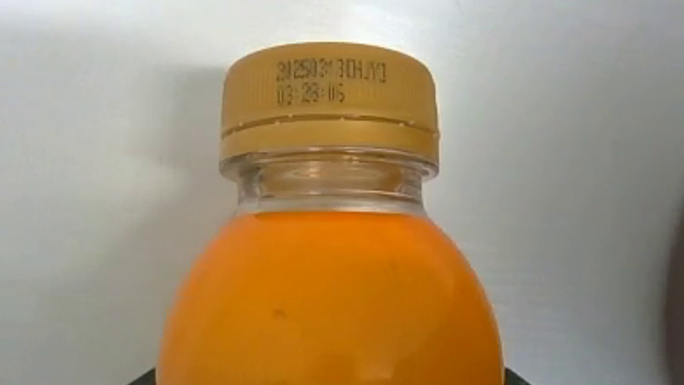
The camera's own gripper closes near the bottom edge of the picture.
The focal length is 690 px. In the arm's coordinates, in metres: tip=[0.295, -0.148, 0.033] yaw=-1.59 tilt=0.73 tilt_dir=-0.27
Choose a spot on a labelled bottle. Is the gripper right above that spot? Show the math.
Labelled bottle: at (329, 373)
Spot straight below the gripper: (334, 381)
Error right in the picture ≈ -0.009 m
Error up in the picture ≈ 0.016 m
Picture right, in the arm's axes = (cos(yaw), sin(yaw)) = (cos(-1.59), sin(-1.59)) = (-0.019, -1.000)
Picture up, in the arm's axes = (-sin(yaw), cos(yaw)) = (1.000, -0.019)
Move = error right · picture right + error up · picture up = -0.009 · (-0.019, -1.000) + 0.016 · (1.000, -0.019) = (0.016, 0.009) m
Target = tip + move = (0.295, -0.148) + (0.016, 0.009) = (0.311, -0.139) m
Length of the move = √(0.016² + 0.009²) = 0.018 m
Lined up (within 0.02 m)? 0.018 < 0.02, so yes
